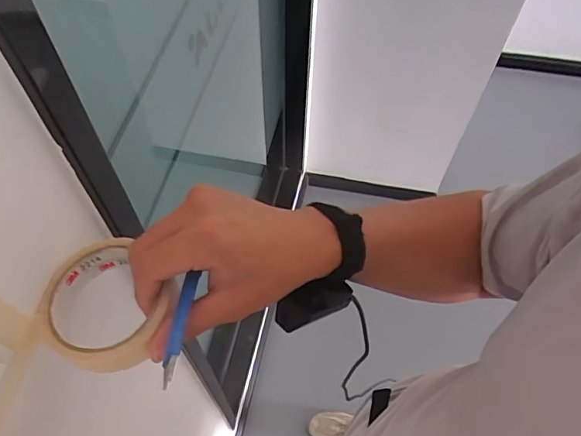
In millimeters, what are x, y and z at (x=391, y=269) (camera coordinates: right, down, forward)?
(90, 49, 427)

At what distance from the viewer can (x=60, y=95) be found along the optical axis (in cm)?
29.2

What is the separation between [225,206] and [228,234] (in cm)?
2.3

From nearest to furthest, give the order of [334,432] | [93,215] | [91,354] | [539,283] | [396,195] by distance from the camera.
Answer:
[91,354] → [539,283] → [93,215] → [334,432] → [396,195]

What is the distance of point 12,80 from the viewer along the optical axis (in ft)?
0.861

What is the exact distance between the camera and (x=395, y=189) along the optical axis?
6.705ft

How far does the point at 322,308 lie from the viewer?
0.363 m

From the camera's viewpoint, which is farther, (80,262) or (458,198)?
(458,198)

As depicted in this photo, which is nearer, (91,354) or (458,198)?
(91,354)

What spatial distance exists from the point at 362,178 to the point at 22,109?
1.821 m

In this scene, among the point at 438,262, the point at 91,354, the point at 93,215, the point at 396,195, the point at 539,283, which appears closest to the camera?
the point at 91,354

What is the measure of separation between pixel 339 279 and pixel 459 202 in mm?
172

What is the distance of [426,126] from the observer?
5.758 feet

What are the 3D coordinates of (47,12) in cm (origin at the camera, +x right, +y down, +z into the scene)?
(-107.9, -89.3, 212.9)

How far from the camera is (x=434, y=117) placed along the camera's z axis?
5.662 ft

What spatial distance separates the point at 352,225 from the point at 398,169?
1.662 metres

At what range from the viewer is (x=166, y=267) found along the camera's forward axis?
0.283m

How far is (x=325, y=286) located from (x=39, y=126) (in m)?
0.223

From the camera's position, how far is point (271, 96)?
5.622 feet

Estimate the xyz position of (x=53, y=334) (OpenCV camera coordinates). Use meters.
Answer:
(-0.159, 0.078, 0.296)

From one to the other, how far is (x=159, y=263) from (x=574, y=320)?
0.780ft

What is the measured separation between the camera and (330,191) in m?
2.158

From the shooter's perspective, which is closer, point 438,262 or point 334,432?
point 438,262
